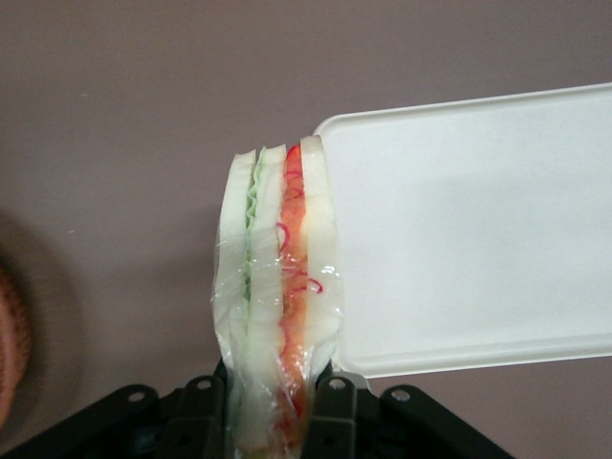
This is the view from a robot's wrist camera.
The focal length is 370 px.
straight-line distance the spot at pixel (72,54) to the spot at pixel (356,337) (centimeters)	40.8
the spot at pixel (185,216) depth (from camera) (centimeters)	38.3
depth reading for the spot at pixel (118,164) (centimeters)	38.1
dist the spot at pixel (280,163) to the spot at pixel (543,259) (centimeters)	32.0
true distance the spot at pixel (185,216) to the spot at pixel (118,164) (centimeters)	8.8
